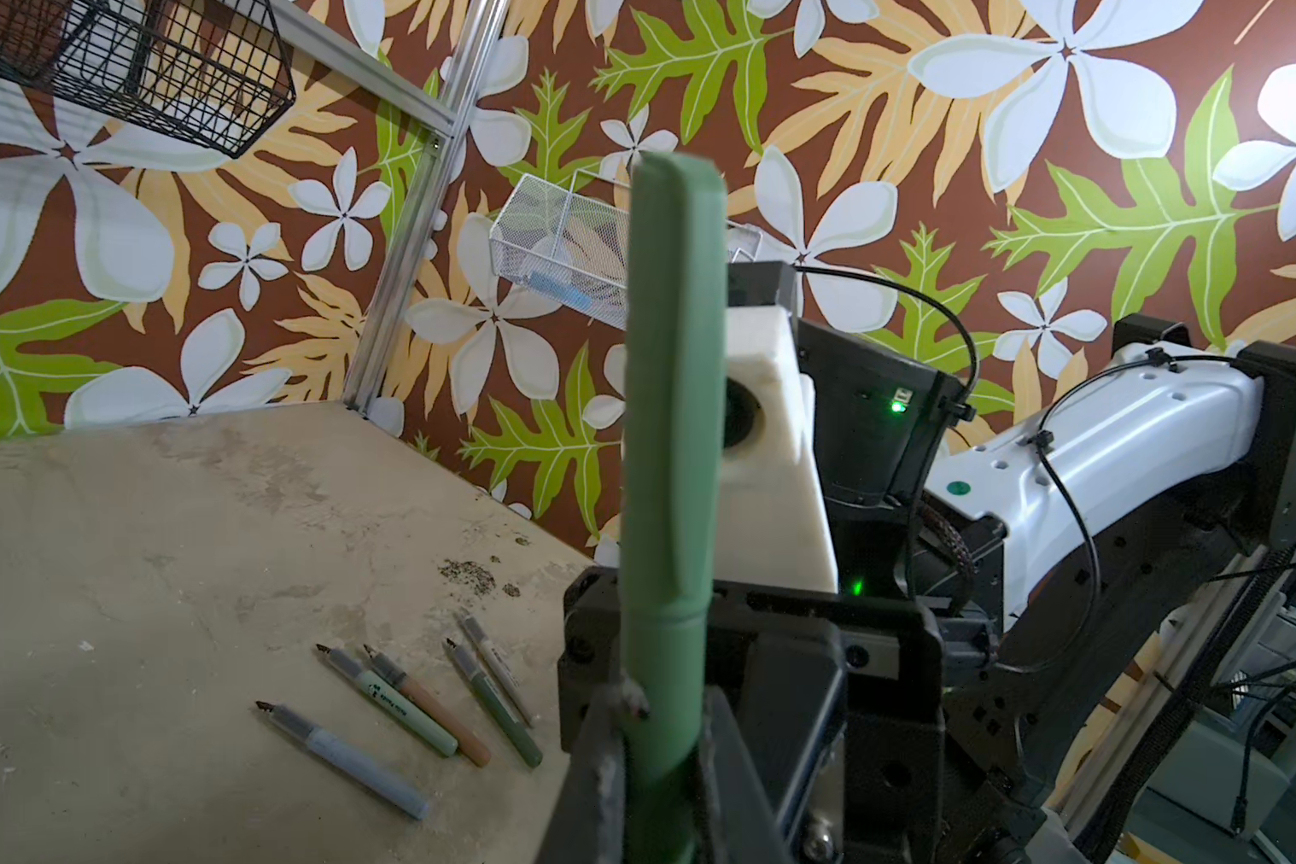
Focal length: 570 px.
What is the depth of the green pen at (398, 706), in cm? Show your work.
Physical span ~ 12.1 cm
Edge pixels: (320, 643), (454, 751)
Apparent span = sqrt((454 - 320)**2 + (751 - 643)**2) = 172 px
Depth = focal length * physical span / apparent span = 570 * 12.1 / 172 = 40.1 cm
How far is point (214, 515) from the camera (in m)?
0.485
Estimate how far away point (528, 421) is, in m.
0.794
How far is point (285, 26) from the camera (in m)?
0.520
